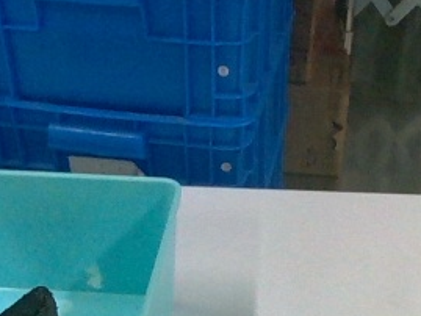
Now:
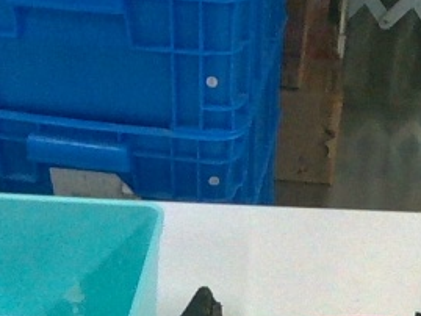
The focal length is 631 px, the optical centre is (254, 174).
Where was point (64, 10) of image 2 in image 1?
[83, 3]
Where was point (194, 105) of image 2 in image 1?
[207, 94]
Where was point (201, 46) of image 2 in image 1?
[212, 36]
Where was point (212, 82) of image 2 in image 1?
[223, 71]
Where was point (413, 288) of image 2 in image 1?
[417, 263]
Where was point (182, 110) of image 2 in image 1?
[195, 98]
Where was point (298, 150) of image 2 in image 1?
[306, 143]
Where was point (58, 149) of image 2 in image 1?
[77, 137]
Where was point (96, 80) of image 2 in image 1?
[113, 71]
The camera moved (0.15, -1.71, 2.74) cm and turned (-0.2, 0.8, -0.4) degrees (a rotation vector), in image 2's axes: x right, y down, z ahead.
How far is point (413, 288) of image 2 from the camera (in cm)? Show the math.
Same point in image 1: (417, 263)
Lens distortion: small
Corrected for the turn = (417, 263) rotated by (0.2, -0.8, 0.4) degrees = (407, 262)
Disparity in y = 262 - 288 = -26 px
Pixels from centre = 262 - 174 = 88 px
Depth = (focal length * move down - pixels from centre * move ahead) / disparity = (631 * (-1.71) - 88 * 2.74) / (-26) = (-1079.01 - 241.12) / (-26) = -1320.13 / (-26) = 50.8 cm
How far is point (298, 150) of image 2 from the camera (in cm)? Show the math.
Same point in image 1: (306, 143)
Lens distortion: small
Corrected for the turn = (306, 143) rotated by (0.2, -0.8, 0.4) degrees = (297, 141)
Disparity in y = 141 - 150 = -9 px, too small to triangulate
Depth by eye ≈ 109.0 cm
